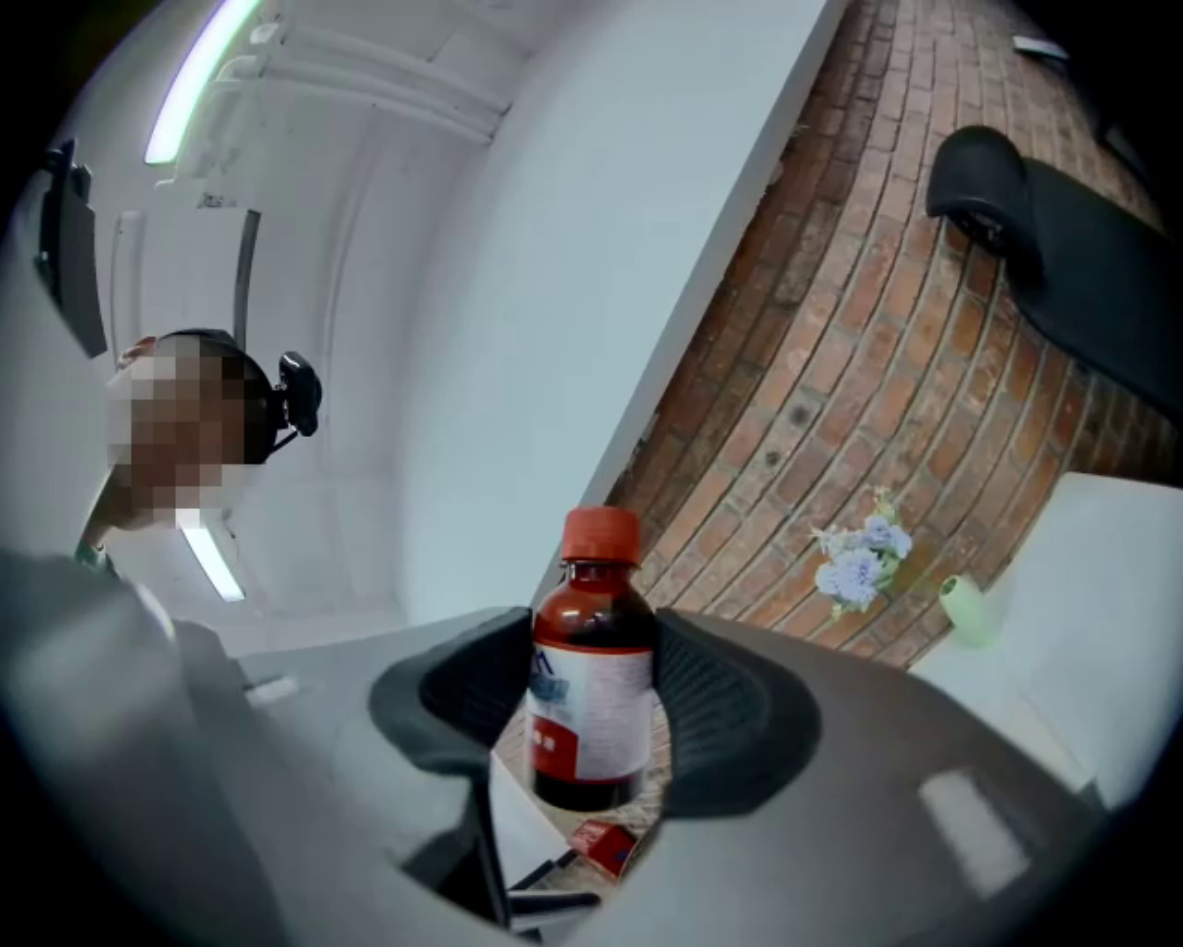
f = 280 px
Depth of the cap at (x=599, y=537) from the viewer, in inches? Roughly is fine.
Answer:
4
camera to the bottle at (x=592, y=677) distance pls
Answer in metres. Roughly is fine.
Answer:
0.08
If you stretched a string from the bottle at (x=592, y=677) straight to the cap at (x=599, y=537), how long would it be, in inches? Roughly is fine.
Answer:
2
